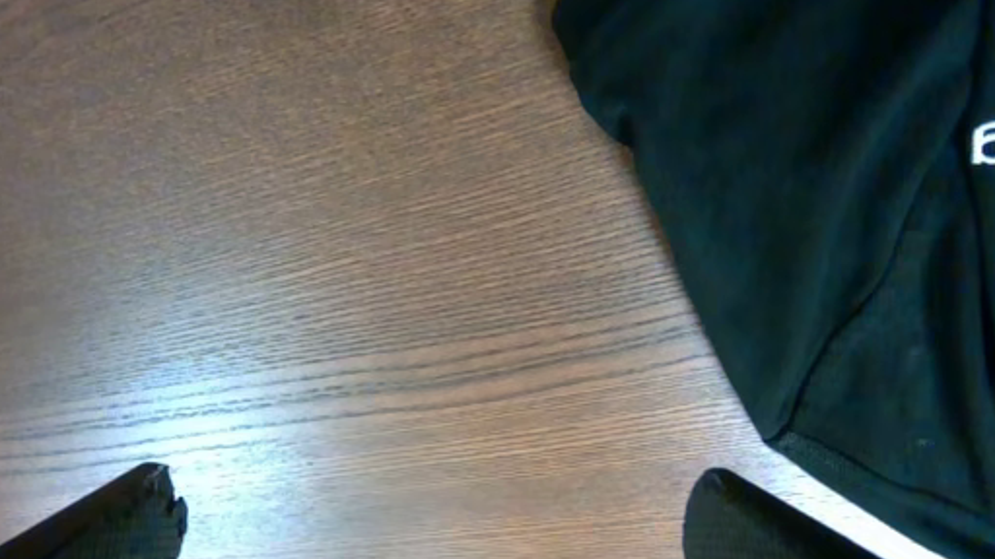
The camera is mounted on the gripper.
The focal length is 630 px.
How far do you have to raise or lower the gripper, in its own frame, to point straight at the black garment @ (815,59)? Shift 5.4 cm up.
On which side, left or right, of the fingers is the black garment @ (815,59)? Right, as far as I can tell.
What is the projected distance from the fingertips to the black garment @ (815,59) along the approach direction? About 9.3 cm, forward only.
